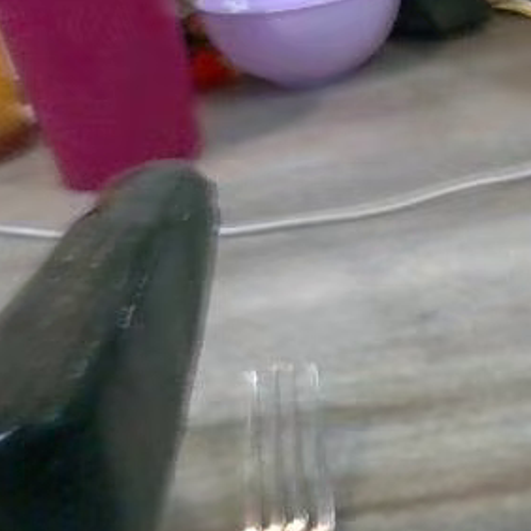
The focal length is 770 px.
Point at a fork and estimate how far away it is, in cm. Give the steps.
Location: (289, 522)
Edge pixels: (245, 496), (334, 496)
Span in pixels = 334 − 245 = 89 px
Actual span ≈ 2.5 cm
Depth = focal length × actual span / span in pixels = 770 × 2.5 / 89 = 21.6 cm
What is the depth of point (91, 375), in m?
0.06
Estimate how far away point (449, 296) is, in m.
0.28
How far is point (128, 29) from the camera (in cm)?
38.0
